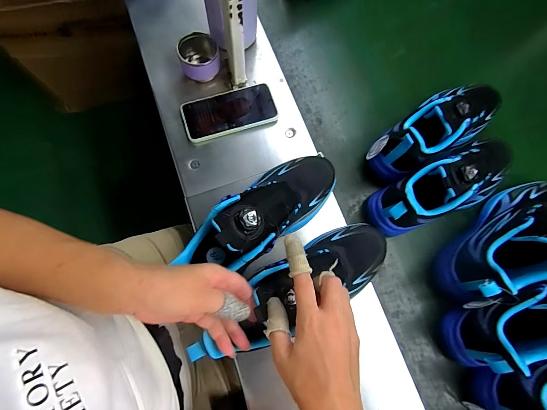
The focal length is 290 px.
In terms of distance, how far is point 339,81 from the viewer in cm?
57.5

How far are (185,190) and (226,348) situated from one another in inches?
10.63

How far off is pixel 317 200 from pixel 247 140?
0.566ft

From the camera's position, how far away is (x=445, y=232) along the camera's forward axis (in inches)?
20.81

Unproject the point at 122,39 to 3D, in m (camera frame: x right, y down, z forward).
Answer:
(-0.497, -0.546, 0.947)

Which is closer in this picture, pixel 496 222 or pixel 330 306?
pixel 330 306

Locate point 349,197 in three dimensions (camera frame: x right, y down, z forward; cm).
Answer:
(13.4, -1.2, 50.7)

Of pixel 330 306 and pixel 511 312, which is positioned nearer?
pixel 330 306

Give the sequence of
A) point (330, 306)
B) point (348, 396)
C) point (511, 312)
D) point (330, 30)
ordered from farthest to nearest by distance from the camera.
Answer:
point (330, 30) → point (511, 312) → point (330, 306) → point (348, 396)

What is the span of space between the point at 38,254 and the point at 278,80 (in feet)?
1.485

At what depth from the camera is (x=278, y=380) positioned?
410 mm

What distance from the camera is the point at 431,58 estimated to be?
24.32 inches

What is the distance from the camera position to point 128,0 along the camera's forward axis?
0.574m

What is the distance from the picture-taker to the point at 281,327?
0.283 m

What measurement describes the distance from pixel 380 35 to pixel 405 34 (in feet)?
0.201

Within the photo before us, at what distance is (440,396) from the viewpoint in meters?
0.436

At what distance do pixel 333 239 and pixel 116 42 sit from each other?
1.012 m

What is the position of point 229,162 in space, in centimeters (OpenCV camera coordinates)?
(-7.5, -7.2, 49.0)

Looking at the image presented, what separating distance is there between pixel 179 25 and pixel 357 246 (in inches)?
20.83

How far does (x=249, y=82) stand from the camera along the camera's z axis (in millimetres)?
533

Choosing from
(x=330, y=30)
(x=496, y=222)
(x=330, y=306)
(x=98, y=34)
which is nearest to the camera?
(x=330, y=306)

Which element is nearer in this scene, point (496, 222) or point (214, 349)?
point (214, 349)

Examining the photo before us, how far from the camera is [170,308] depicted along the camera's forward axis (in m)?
0.255
